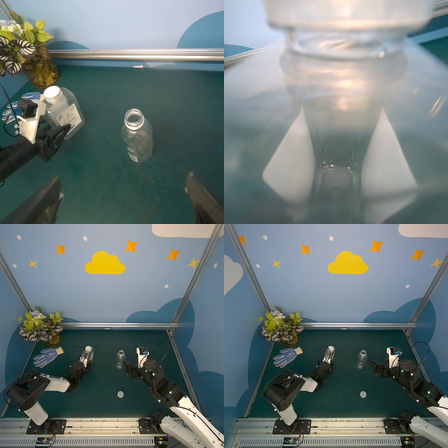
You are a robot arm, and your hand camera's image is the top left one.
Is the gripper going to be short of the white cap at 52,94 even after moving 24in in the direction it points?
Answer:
No.
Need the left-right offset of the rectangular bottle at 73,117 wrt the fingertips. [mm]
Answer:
Should be 148mm left.
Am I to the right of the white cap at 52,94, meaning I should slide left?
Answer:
Yes.
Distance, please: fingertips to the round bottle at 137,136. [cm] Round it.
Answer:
The gap is 19cm.
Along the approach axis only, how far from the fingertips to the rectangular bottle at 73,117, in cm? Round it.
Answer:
That'd be 28cm.
